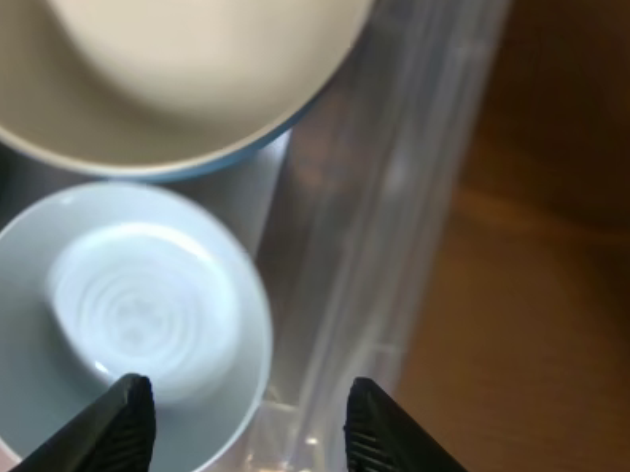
Pixel (548, 212) vs the pale blue bowl near (116, 320), which is nearer the lens?
Looks like the pale blue bowl near (116, 320).
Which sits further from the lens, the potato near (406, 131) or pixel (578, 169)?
I don't see any potato in this image.
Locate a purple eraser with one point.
There isn't a purple eraser in this view.
Is pixel (454, 35) more in the foreground than the large cream bowl near (137, 42)? Yes or no?
No
